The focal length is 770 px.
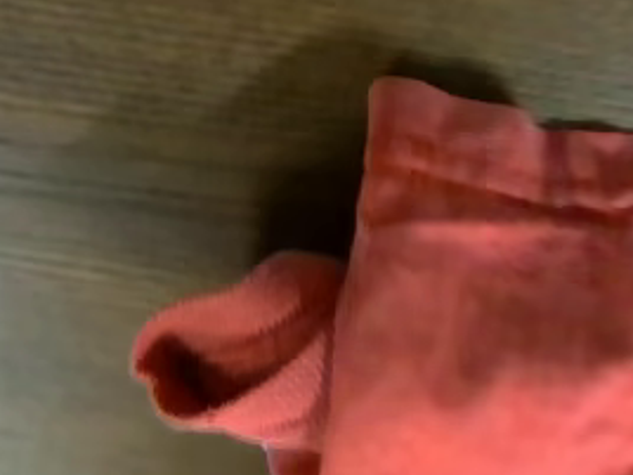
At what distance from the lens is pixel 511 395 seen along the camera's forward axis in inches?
5.79

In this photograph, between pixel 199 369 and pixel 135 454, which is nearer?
pixel 199 369

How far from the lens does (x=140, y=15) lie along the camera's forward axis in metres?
0.152

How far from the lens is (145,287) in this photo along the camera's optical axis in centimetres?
17.7

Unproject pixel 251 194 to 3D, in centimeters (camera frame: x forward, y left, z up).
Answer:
(16.8, 1.4, 0.9)

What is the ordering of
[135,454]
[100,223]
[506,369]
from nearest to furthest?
[506,369], [100,223], [135,454]

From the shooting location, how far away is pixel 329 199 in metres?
0.168

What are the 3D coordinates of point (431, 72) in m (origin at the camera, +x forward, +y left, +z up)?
(0.157, -0.023, 0.034)

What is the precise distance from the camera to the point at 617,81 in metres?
0.157

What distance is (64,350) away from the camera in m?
0.184

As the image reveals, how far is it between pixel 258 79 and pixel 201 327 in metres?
0.051

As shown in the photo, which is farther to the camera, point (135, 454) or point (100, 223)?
point (135, 454)

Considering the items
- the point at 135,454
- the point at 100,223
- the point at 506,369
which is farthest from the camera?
the point at 135,454

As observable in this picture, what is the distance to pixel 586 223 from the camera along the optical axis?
0.508ft

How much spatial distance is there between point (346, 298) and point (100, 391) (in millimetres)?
77

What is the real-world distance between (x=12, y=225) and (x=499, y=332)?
0.351 feet

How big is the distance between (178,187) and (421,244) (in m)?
0.055

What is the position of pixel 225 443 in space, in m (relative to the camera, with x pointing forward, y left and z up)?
(0.196, 0.023, -0.053)

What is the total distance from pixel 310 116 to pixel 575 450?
8.7 cm

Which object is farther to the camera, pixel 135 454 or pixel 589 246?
pixel 135 454

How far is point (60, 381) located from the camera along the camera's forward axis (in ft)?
0.616

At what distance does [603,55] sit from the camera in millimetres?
155

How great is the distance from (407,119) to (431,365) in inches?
1.90
